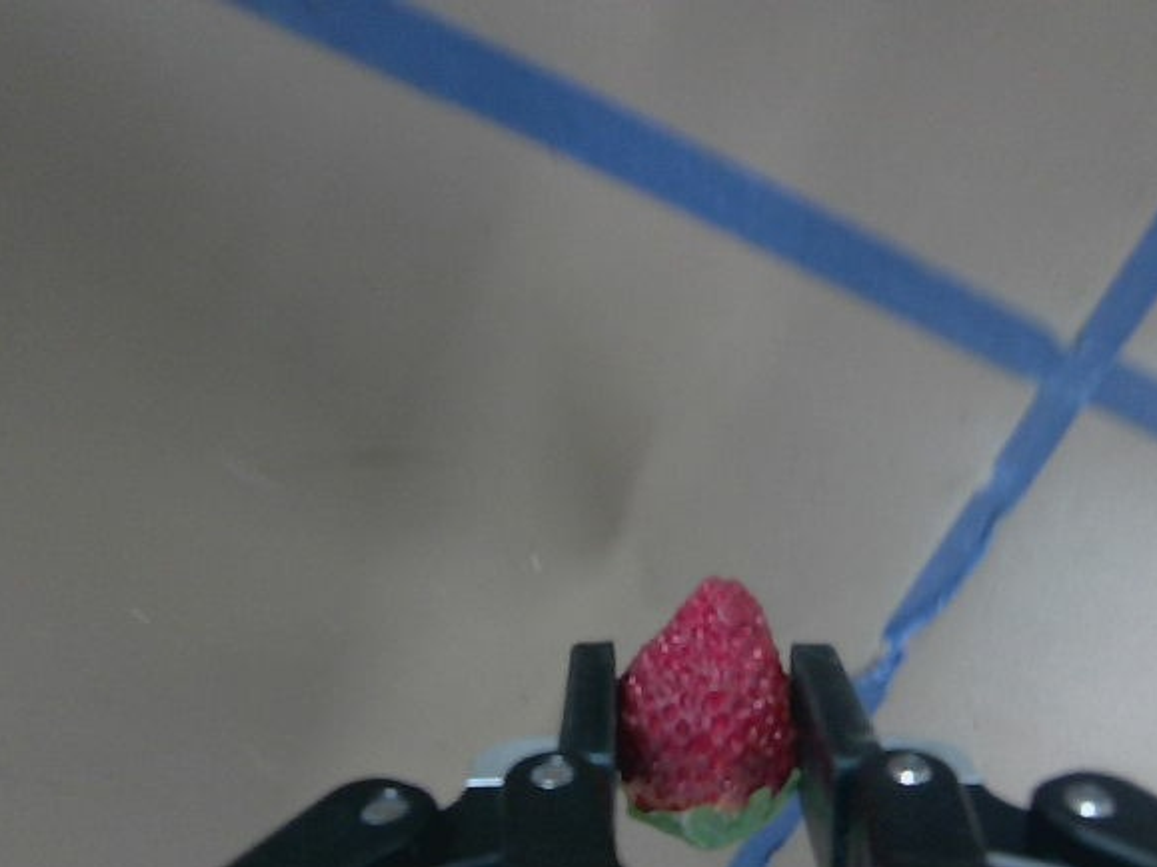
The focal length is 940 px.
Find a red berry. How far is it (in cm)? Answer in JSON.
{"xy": [708, 734], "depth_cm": 14.2}
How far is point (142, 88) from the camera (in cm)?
12.9
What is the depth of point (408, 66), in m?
0.132
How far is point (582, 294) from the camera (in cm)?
15.0
